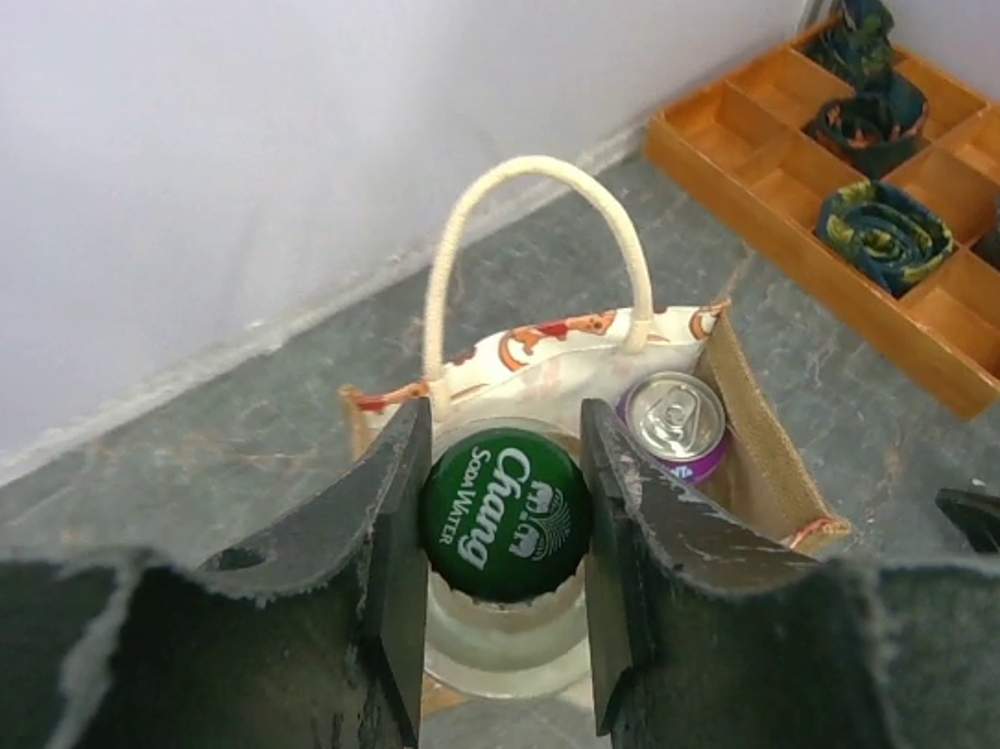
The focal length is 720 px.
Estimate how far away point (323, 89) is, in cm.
43.0
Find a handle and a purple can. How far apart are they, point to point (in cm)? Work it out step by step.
Handle: at (515, 166), depth ≈ 32.5 cm
Purple can: at (670, 410), depth ≈ 39.5 cm
Difference in the image plane ≈ 14.5 cm
Depth difference = 39.5 − 32.5 = 7.0 cm
Total distance = √(difference in the image plane² + depth difference²) = √(14.5² + 7.0²) = 16.1 cm
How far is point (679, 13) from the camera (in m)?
0.586
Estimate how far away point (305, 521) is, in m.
0.087
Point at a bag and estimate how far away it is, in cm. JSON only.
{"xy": [535, 373], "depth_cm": 40.7}
